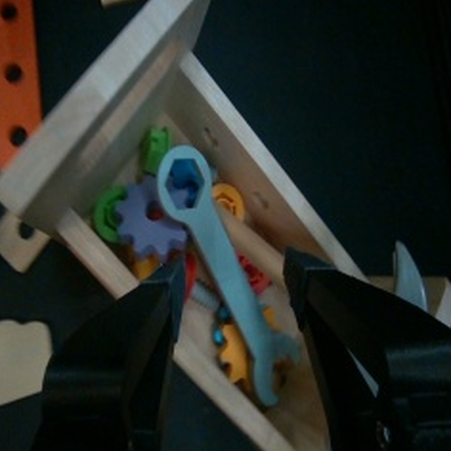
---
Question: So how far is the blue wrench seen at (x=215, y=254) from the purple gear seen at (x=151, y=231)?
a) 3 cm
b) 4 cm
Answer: b

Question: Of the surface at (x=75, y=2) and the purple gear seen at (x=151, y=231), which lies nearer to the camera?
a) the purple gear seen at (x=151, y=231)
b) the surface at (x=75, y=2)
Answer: a

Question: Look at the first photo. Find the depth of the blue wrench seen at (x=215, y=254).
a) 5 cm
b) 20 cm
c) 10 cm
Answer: b

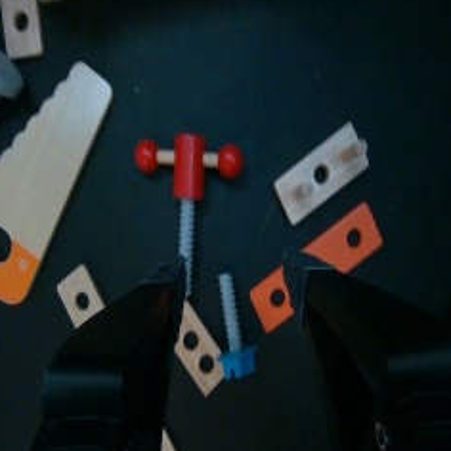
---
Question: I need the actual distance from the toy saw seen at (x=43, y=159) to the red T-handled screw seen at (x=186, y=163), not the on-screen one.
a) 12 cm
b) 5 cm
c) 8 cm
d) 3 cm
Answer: a

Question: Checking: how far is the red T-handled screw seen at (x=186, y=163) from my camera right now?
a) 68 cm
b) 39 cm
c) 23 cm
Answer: c

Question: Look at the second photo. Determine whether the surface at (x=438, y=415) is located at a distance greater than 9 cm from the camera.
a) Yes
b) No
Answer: b

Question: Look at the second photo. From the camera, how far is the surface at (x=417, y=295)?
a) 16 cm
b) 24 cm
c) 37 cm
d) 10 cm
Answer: b

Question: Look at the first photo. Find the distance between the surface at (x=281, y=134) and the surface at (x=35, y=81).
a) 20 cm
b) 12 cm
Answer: a

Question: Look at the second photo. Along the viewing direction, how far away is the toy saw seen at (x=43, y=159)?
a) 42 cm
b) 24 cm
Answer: b

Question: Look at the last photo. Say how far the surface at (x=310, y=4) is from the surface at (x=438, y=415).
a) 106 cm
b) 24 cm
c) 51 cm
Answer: b

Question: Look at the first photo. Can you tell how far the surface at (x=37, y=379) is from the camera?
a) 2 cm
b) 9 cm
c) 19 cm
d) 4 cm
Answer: c

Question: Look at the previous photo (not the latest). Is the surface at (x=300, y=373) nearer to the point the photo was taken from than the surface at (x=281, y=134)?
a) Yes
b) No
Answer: a

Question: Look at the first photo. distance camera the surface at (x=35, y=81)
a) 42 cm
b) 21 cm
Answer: b

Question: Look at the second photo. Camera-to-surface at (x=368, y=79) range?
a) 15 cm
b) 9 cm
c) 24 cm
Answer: c

